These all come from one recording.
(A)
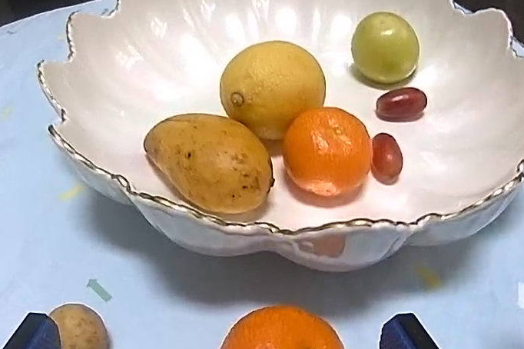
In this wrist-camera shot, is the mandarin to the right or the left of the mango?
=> right
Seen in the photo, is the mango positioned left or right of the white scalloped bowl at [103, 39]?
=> right
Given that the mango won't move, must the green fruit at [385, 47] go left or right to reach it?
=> left
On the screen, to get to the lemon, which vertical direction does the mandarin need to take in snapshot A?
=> up
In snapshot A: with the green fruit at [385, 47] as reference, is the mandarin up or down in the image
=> down
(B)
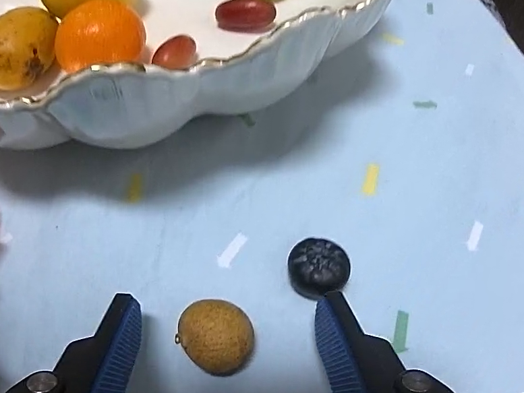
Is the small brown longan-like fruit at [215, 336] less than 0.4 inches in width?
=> no
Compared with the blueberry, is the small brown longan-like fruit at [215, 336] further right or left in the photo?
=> left
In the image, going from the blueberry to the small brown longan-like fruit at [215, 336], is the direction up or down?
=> down
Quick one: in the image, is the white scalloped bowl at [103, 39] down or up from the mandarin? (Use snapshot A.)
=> up
